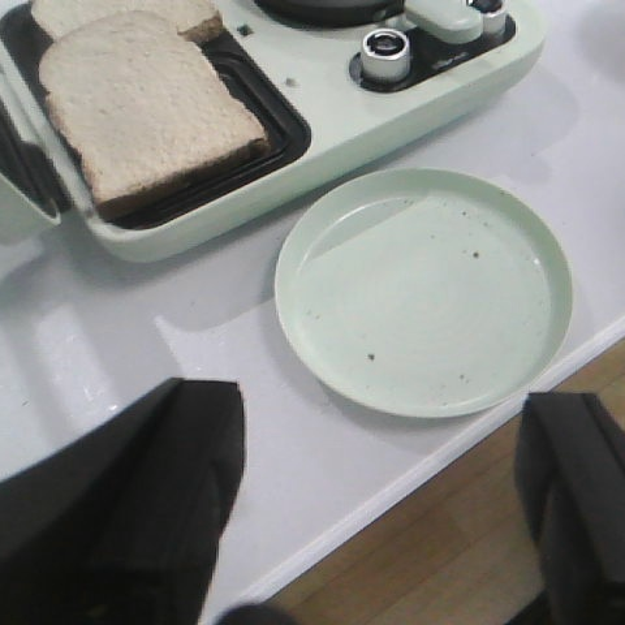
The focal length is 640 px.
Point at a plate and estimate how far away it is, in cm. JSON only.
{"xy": [425, 283], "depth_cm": 41.0}
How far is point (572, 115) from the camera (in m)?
0.50
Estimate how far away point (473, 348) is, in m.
0.38
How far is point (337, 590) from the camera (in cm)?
103.9
